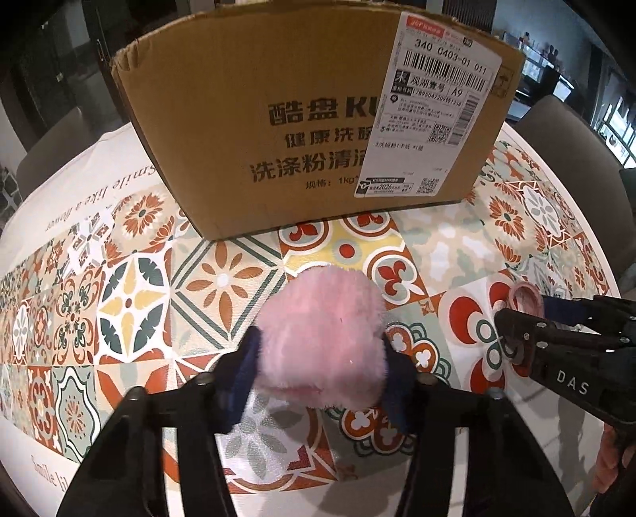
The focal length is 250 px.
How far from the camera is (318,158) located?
0.127 metres

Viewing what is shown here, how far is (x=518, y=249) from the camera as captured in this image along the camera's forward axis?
0.170 meters

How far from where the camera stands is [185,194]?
0.410ft

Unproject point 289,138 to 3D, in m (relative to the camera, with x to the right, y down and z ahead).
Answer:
(-0.013, -0.067, 0.111)

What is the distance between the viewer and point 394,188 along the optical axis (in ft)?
0.524

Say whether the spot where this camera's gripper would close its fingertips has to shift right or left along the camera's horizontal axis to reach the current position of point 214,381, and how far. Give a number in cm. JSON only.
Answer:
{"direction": "left", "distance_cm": 3.5}

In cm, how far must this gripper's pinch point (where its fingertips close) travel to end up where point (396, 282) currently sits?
6.8

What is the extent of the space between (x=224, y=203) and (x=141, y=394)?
0.380 ft

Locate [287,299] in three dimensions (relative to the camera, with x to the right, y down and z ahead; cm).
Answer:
(-1.3, 1.3, 11.1)

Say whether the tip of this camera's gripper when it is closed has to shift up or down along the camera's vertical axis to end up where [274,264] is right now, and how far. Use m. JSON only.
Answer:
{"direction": "up", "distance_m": 0.039}

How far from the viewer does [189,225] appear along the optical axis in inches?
7.34

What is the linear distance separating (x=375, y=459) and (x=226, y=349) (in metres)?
0.114

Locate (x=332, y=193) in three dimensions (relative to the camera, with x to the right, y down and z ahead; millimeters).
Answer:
(12, -50, 155)

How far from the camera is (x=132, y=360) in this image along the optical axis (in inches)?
5.27

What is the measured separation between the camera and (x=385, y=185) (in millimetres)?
156

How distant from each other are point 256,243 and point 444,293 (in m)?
0.140

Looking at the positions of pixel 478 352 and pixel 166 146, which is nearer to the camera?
pixel 166 146

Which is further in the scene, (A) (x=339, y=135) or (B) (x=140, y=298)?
(B) (x=140, y=298)

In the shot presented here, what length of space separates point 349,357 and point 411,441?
0.086m

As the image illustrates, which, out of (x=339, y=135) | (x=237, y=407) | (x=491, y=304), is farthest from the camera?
(x=491, y=304)

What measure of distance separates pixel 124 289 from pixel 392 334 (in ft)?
0.691

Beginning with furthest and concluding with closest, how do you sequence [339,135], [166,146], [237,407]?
[339,135]
[166,146]
[237,407]

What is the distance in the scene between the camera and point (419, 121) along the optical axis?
110 mm

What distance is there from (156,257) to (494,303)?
27.4 cm

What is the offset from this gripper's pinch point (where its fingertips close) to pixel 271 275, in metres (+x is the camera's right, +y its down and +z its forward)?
(-0.029, -0.032, 0.033)

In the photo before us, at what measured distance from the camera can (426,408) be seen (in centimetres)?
6.1

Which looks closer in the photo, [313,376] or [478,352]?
[313,376]
